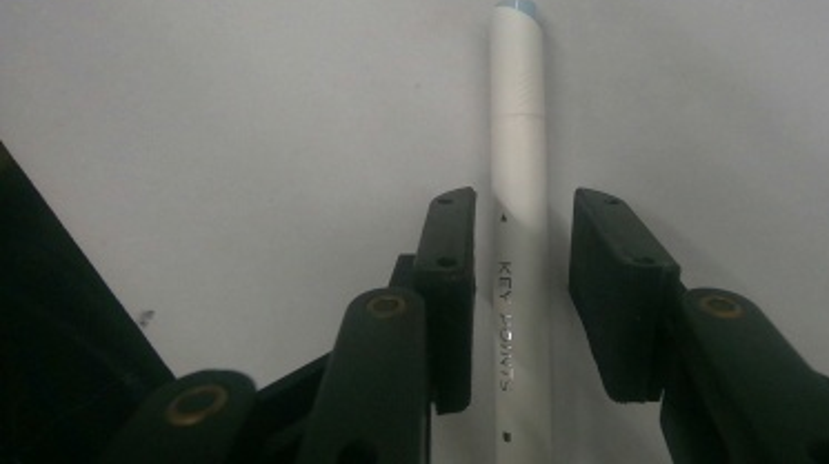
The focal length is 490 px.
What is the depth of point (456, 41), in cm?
12.5
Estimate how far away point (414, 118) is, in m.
0.125
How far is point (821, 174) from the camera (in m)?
0.112
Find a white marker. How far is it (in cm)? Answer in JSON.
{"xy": [518, 114], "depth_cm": 11.1}
